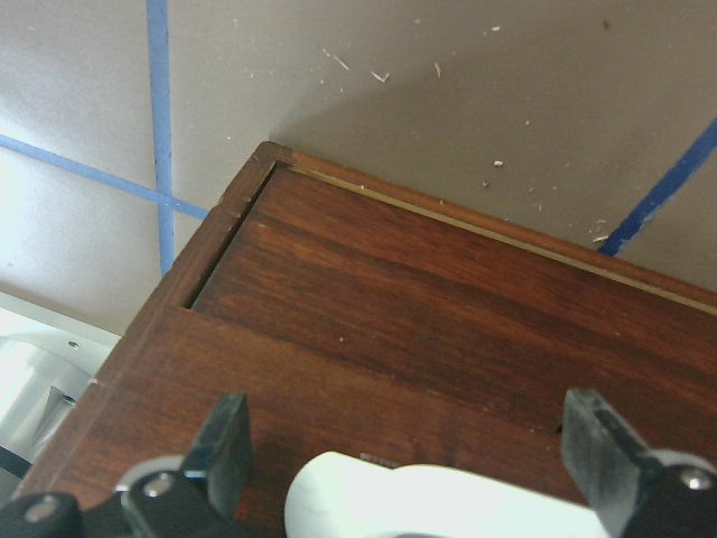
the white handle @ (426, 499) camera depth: 6.7 in
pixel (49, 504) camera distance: 3.6 in
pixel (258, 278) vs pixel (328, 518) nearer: pixel (328, 518)
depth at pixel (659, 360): 8.9 in
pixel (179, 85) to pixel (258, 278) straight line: 4.6 in
